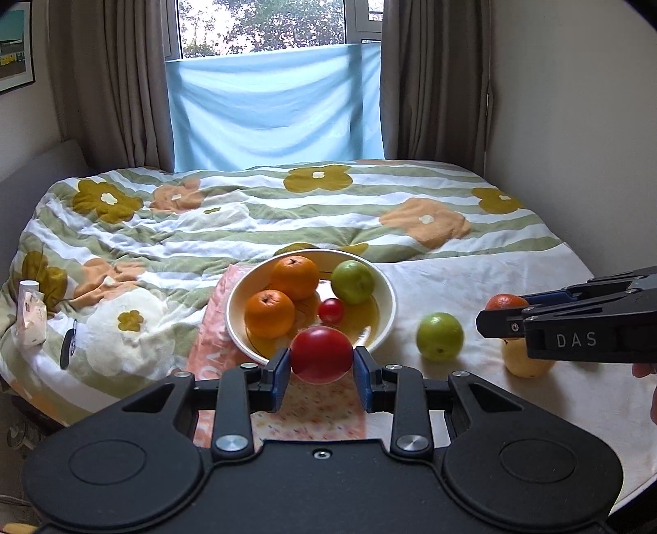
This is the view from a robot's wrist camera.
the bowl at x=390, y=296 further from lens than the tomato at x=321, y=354 Yes
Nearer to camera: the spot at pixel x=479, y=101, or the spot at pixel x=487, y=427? The spot at pixel x=487, y=427
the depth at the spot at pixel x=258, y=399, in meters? Approx. 0.103 meters
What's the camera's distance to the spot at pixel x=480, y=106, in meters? Approx. 1.197 meters
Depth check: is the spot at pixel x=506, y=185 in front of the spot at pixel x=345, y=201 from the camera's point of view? No
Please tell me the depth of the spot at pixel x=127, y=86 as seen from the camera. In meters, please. Approx. 1.006 meters
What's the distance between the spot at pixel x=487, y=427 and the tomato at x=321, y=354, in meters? Approx. 0.090 meters
